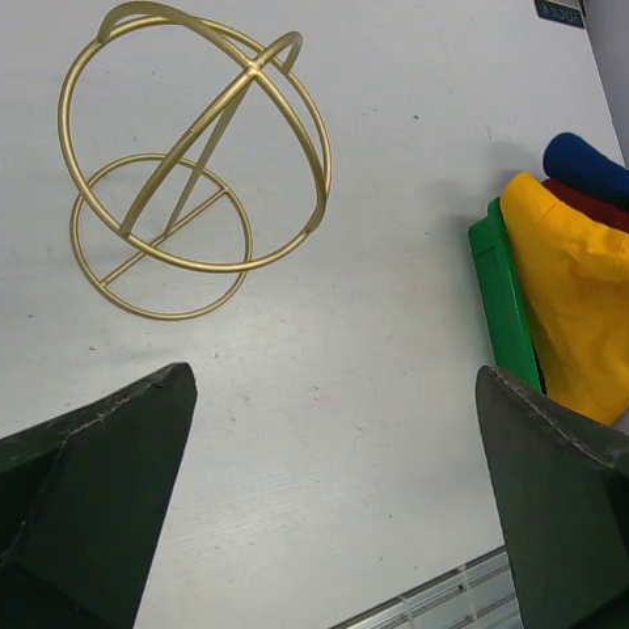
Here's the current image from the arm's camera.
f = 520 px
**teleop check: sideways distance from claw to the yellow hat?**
I'd say 24.1 cm to the right.

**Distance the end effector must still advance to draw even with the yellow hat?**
Around 23.2 cm to go.

